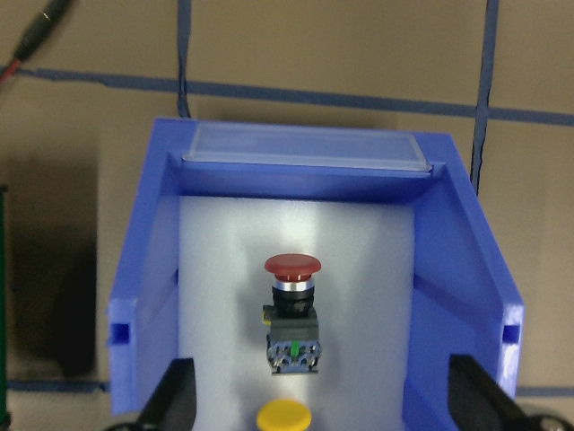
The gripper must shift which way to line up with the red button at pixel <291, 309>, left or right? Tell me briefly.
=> Left, judging by the image.
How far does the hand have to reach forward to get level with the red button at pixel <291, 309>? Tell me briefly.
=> Around 0.114 m forward.
